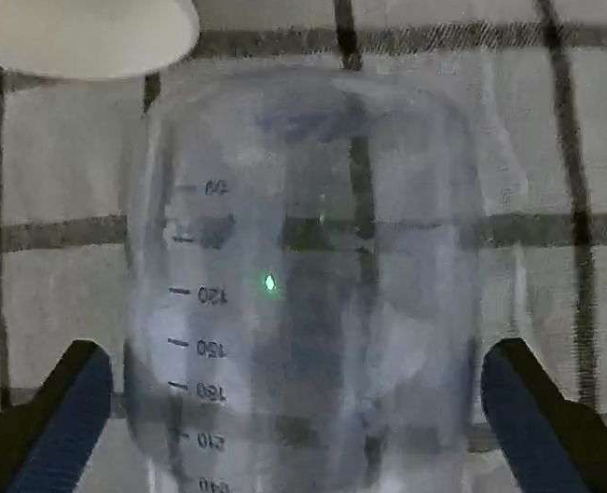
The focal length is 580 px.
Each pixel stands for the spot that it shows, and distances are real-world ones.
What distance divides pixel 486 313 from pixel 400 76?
66 mm

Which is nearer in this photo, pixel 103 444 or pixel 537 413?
pixel 537 413

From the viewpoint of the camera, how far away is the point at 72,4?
0.411 ft

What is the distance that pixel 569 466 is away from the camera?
0.076 m

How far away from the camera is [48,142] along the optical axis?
0.168 metres

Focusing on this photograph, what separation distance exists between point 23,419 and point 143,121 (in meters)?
0.101

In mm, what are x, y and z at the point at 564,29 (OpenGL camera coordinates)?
(72, 58, -138)

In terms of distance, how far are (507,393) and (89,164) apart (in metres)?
0.132

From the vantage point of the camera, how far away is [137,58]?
153 mm

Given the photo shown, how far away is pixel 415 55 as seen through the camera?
0.479 feet

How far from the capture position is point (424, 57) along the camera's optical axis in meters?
0.145

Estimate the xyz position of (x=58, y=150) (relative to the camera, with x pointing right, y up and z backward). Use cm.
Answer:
(-7.7, 2.9, -16.7)

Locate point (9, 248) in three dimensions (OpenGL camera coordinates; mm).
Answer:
(-96, -2, -170)

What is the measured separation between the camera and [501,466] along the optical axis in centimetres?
13.9

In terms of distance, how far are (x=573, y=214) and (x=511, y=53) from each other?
0.046 m

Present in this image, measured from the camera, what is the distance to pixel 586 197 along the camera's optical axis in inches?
5.37

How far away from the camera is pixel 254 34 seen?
0.508ft

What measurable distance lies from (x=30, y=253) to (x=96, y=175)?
3.5 centimetres

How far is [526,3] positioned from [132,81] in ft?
0.385
